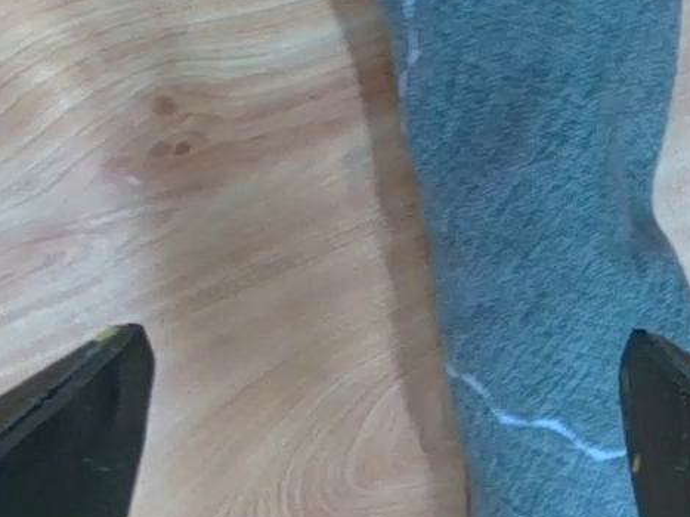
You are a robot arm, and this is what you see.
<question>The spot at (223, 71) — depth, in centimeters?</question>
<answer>The depth of the spot at (223, 71) is 24.3 centimeters.</answer>
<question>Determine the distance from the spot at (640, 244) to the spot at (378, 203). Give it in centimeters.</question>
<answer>The estimated distance from the spot at (378, 203) to the spot at (640, 244) is 6.8 centimeters.</answer>
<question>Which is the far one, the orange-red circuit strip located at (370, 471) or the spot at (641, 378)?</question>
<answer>I can't tell, because I don't see any orange-red circuit strip.</answer>
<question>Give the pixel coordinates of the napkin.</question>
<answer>(529, 96)</answer>
